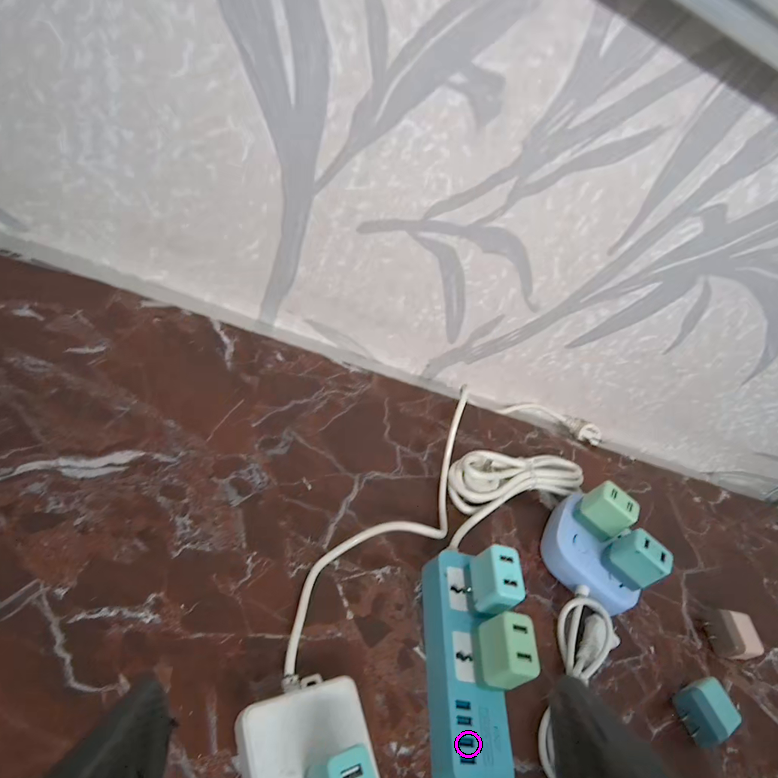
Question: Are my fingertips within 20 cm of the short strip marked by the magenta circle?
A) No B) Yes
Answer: A

